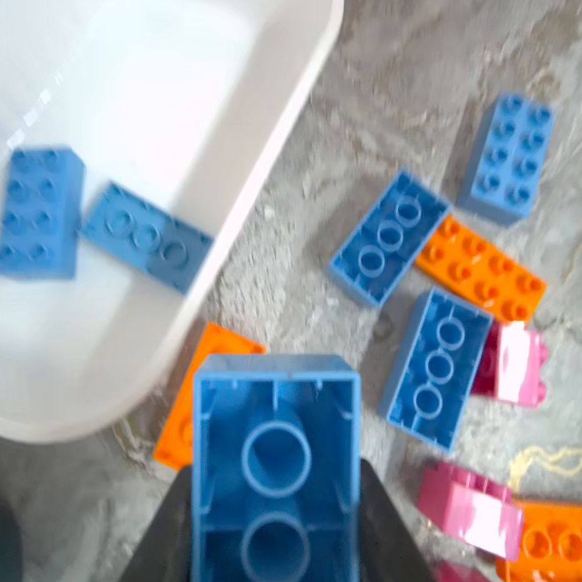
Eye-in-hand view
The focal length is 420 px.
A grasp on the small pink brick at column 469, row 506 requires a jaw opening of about 2.8 cm.
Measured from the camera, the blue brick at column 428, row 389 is 19.8 cm away.
